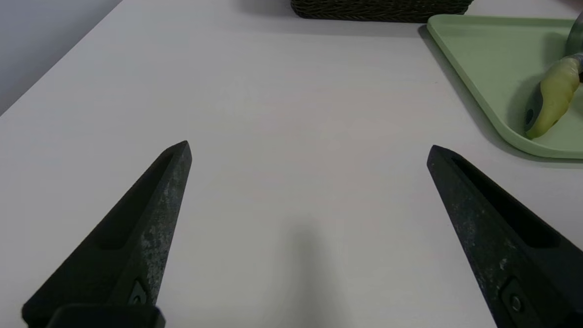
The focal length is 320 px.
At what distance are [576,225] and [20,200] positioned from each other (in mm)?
364

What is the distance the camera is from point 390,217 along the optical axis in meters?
0.208

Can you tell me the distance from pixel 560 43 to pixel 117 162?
1.679 feet

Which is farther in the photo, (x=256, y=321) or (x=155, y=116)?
(x=155, y=116)

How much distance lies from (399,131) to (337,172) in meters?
0.074

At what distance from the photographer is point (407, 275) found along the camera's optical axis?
0.596ft

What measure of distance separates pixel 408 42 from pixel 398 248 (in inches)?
11.34

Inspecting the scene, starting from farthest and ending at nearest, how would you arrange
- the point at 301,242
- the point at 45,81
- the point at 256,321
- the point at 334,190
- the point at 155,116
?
the point at 45,81
the point at 155,116
the point at 334,190
the point at 301,242
the point at 256,321

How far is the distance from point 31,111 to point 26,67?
0.278ft

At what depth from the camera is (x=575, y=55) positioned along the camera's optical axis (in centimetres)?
30.8

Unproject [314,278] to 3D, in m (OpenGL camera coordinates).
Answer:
(0.013, -0.063, -0.178)

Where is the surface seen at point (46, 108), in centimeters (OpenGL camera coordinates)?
(-21.6, 4.9, -27.4)

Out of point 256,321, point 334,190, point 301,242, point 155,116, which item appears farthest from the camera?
point 155,116

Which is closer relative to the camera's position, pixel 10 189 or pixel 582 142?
pixel 10 189

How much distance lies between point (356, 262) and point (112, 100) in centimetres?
25.2

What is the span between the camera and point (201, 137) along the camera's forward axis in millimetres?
256

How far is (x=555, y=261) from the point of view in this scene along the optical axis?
0.072m

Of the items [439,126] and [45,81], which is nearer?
[439,126]

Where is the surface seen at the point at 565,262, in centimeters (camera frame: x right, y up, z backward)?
(6.1, -2.2, -7.2)

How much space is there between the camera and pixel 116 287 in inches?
2.55

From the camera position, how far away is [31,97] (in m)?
0.285

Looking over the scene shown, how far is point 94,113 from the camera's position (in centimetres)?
27.2

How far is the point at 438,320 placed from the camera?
0.542 ft
